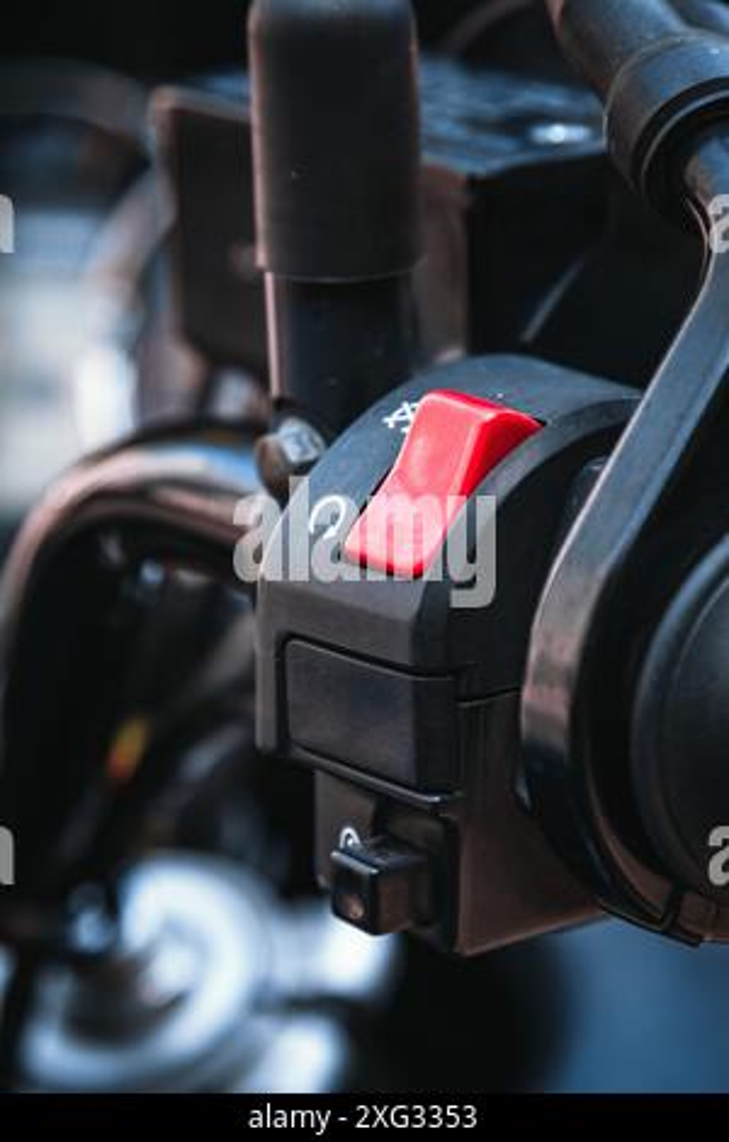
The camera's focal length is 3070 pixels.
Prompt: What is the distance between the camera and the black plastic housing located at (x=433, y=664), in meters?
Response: 0.343

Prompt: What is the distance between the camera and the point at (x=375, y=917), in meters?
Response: 0.358

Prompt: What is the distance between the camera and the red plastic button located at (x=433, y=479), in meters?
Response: 0.350

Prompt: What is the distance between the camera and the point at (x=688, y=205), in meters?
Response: 0.346

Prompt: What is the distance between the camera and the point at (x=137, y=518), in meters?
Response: 0.437

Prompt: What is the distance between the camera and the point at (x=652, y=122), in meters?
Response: 0.343

